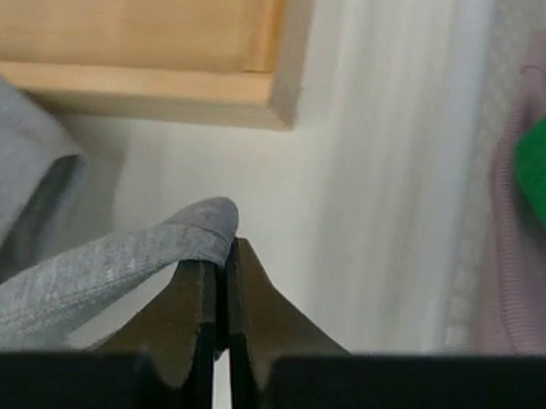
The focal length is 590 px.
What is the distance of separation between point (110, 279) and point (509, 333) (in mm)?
138

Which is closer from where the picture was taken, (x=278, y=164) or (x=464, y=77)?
(x=464, y=77)

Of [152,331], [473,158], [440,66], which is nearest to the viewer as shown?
[152,331]

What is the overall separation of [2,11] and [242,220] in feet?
0.795

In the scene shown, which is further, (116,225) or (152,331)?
(116,225)

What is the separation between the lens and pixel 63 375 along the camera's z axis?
0.110ft

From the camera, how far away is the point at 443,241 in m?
0.204

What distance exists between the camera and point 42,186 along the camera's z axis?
32.0cm

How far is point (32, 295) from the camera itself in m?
0.138

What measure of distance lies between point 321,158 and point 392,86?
5.5 centimetres

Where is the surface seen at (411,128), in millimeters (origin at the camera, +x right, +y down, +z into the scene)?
(73, -41, 318)

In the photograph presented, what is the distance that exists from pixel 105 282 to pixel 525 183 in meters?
0.148

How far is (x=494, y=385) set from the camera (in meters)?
0.035

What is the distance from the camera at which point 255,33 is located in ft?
0.972

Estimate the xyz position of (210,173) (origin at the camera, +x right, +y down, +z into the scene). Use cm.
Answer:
(-3.7, -1.9, 34.4)

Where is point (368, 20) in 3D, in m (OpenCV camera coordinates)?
(0.054, -0.105, 0.333)

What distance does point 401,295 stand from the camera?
304 mm

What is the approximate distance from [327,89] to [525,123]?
0.132 m

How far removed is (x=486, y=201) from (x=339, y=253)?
11.9 cm

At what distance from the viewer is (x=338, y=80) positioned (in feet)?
1.091

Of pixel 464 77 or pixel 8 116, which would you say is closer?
pixel 464 77

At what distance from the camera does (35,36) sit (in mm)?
391

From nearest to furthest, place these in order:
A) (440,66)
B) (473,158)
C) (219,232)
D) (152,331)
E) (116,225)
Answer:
(152,331), (219,232), (473,158), (440,66), (116,225)
